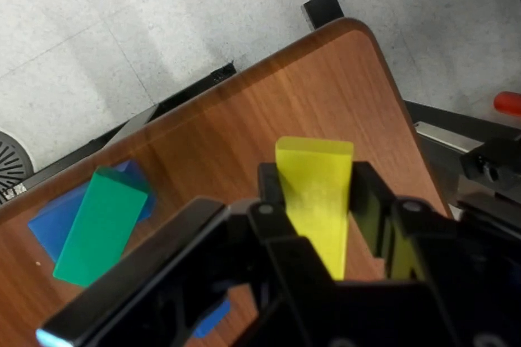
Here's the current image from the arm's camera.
Q1. A card covers exactly one half of the image, right or left. Which half must it be if the green block at <111, 206> is showing?
A1. Right

Q2. Quick one: tapping the green block at <111, 206> to move it nearer the lime-yellow bar at <313, 161>. right or left side, as seen in the image?
A2. Left

